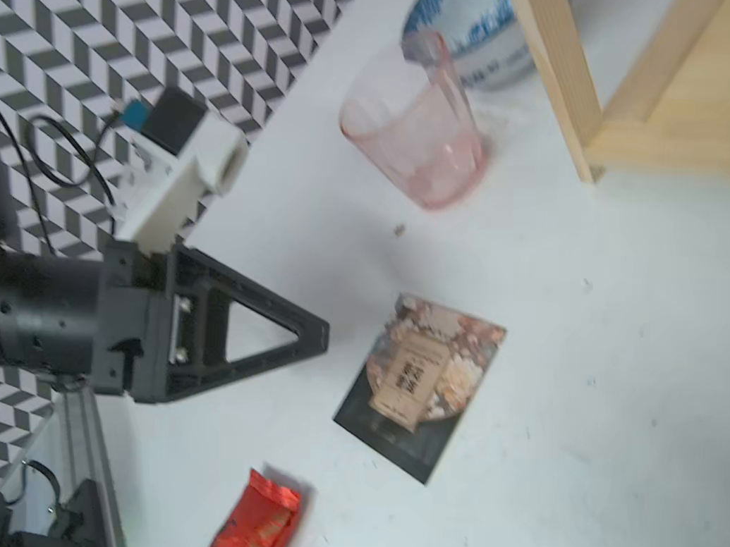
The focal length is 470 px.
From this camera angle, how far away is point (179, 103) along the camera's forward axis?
0.818 ft

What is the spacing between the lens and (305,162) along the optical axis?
0.464 meters

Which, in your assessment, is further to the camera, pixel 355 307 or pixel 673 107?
pixel 355 307

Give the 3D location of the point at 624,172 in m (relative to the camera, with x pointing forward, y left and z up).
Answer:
(0.264, -0.129, 0.046)

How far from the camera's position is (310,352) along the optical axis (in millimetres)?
241

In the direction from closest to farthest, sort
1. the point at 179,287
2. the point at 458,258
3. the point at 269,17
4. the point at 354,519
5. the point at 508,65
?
the point at 179,287, the point at 354,519, the point at 458,258, the point at 508,65, the point at 269,17

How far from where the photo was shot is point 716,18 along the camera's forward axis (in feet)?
0.845

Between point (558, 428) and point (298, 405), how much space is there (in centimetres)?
15.8

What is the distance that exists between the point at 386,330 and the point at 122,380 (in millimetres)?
156

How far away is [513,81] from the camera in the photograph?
1.130 feet

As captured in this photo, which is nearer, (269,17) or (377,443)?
(377,443)

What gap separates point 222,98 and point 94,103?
0.153 m

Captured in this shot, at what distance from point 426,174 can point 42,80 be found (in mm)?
454

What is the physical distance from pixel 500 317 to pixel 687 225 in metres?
0.087

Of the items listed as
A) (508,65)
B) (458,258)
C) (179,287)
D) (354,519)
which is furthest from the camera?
(508,65)

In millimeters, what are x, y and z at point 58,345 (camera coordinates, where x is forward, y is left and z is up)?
(213, 150, -33)

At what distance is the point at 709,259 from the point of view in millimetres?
219

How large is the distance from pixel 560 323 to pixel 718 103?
0.352ft

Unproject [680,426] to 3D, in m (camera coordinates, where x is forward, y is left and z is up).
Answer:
(0.192, -0.121, -0.056)

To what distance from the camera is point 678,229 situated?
0.766ft

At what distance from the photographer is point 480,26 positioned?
0.387 meters

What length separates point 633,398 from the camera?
206mm

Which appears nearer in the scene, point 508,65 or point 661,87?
point 661,87
